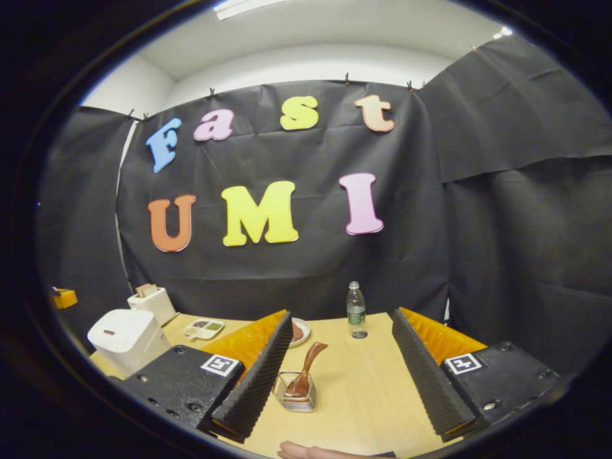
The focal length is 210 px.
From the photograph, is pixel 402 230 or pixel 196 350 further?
pixel 402 230

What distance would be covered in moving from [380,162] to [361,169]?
101mm

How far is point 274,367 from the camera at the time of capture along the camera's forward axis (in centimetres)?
9.1

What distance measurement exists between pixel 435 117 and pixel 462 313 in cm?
114.7

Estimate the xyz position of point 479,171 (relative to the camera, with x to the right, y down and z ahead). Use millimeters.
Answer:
(680, -275, 568)

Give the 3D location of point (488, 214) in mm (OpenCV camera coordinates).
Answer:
(694, -72, 556)

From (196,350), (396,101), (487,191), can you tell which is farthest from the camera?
(396,101)

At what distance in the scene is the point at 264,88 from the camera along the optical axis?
0.859 m

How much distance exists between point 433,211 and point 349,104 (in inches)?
29.93

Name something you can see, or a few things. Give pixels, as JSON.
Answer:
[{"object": "table", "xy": [370, 389]}, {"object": "holder", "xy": [295, 394]}]

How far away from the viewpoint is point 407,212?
848mm

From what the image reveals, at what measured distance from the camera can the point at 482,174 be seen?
554 millimetres

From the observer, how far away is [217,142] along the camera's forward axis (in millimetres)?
884

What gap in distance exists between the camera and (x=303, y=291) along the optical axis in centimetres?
86.3

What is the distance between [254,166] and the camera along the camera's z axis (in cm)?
89.7

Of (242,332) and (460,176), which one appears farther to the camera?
(460,176)

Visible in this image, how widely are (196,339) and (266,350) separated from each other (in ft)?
2.489

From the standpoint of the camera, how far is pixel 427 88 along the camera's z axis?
2.400 ft
